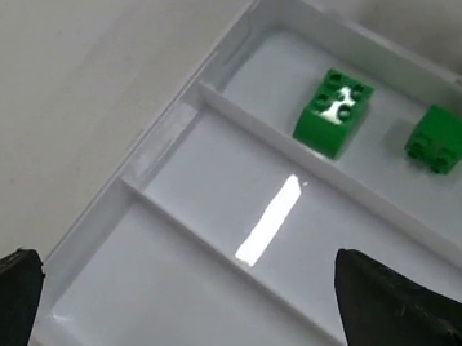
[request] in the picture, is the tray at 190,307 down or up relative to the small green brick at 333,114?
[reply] Down
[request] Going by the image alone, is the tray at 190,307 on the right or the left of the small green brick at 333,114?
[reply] Left
